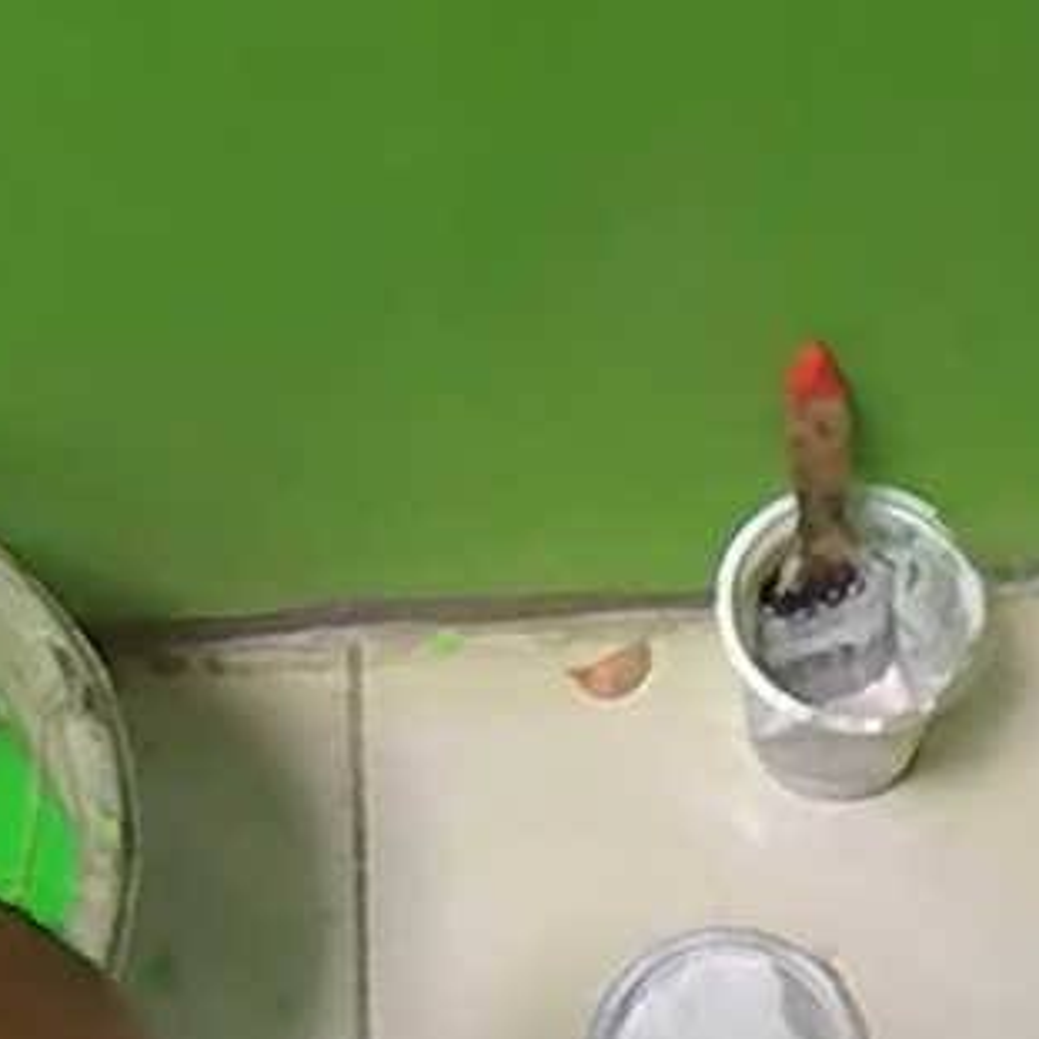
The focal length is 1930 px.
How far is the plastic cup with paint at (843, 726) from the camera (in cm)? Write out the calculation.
Opposite edges: (857, 484), (857, 799)
Actual size ≈ 10.9 cm
Size in pixels = 799 − 484 = 315 px
Depth = focal length × actual size ÷ size in pixels = 1930 × 10.9 ÷ 315 = 66.8 cm
